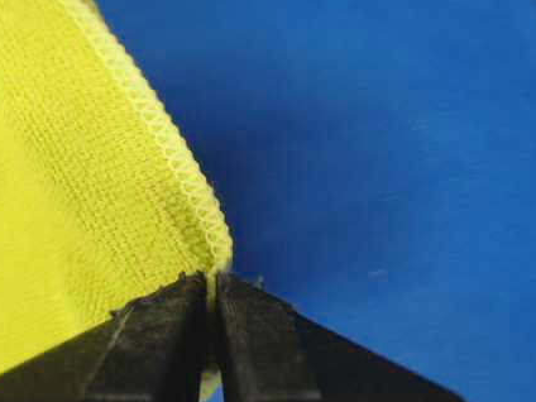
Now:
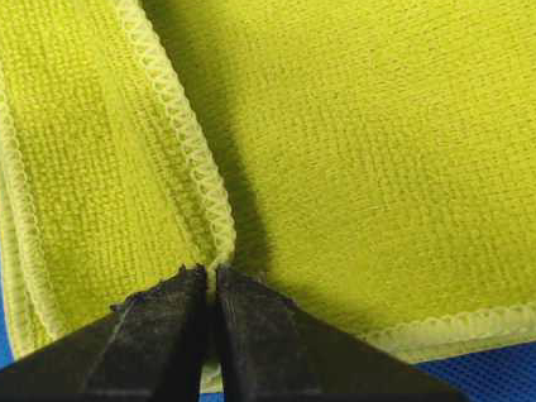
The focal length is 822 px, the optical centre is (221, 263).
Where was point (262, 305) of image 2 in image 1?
on the gripper
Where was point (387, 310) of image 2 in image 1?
out of view
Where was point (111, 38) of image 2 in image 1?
out of view
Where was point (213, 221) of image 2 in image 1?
moved
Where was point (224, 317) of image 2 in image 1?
on the gripper
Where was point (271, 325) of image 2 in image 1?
on the gripper
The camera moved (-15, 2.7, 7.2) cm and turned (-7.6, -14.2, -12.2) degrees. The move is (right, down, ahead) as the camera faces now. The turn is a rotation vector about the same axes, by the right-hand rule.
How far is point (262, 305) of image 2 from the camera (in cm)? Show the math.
In image 1: it moves with the camera, so can't triangulate
Depth by eye ≈ 13.2 cm
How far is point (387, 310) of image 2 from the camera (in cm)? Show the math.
In image 1: out of view, so can't triangulate
Depth by eye ≈ 16.0 cm
